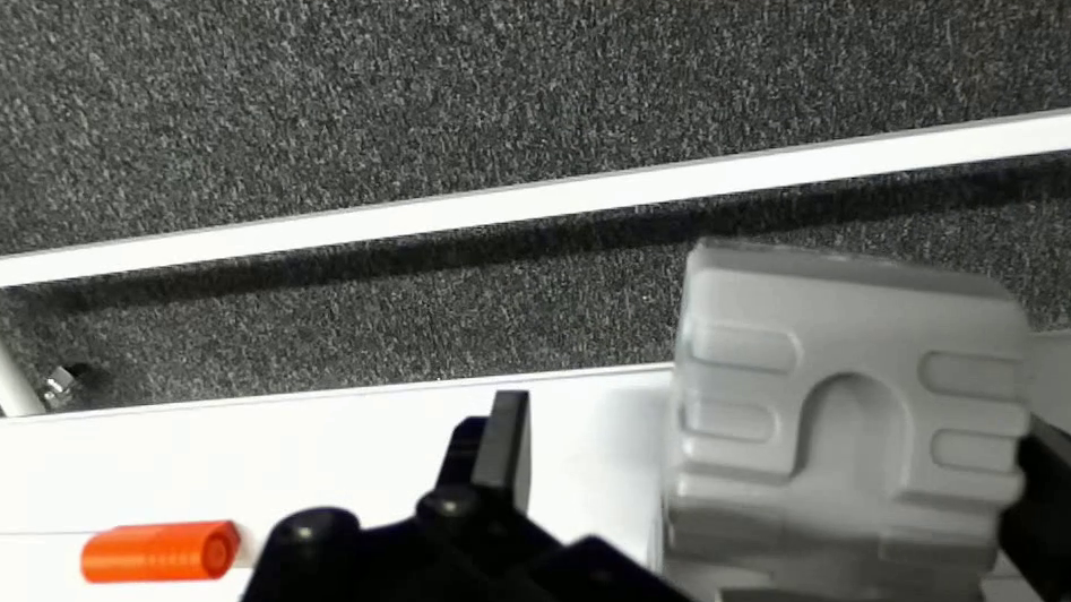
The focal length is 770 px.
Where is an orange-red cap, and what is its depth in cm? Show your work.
Location: (162, 551)
Edges: (80, 556), (239, 550)
Apparent size = √((239 − 80)² + (556 − 550)²) = 159 px
True size ≈ 4.6 cm
Distance = focal length × true size ÷ apparent size = 770 × 4.6 ÷ 159 = 22.3 cm
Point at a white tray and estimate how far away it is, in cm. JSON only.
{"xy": [407, 458], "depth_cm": 22.2}
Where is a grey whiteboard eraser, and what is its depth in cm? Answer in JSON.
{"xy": [848, 345], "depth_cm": 13.9}
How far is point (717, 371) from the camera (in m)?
0.144
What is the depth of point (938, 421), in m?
0.136
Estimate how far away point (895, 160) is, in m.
0.580
